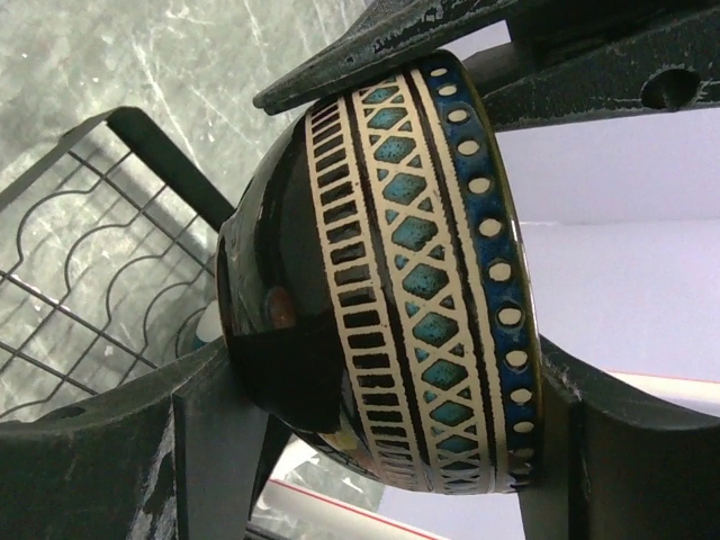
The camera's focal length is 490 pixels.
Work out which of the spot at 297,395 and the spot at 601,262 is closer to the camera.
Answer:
The spot at 297,395.
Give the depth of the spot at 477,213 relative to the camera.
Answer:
~7.8 centimetres.
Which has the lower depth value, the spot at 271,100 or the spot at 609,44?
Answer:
The spot at 609,44.
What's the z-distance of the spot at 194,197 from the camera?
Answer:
~41.1 centimetres.
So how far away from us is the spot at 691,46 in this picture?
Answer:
~7.8 centimetres.
